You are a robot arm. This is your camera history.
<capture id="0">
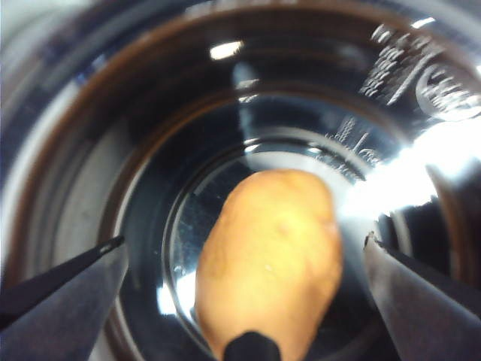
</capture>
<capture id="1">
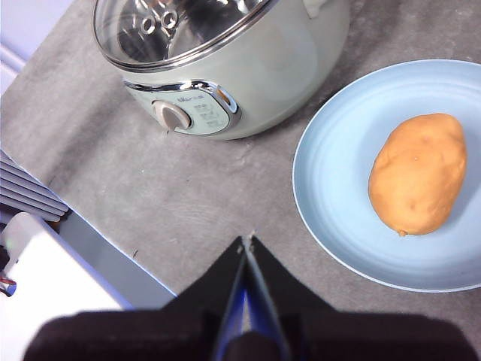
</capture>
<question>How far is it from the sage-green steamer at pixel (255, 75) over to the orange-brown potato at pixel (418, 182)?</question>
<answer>0.153 m</answer>
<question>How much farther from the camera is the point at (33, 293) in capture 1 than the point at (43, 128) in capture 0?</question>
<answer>0.284 m</answer>
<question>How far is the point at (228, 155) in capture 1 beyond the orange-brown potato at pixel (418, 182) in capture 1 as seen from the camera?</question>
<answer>0.153 m</answer>
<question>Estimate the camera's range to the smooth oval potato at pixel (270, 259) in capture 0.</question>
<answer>0.131 m</answer>
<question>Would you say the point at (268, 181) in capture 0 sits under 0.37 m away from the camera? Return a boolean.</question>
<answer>true</answer>
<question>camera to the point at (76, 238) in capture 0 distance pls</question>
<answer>0.152 m</answer>
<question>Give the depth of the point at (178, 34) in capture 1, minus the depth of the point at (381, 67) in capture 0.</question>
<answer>0.251 m</answer>
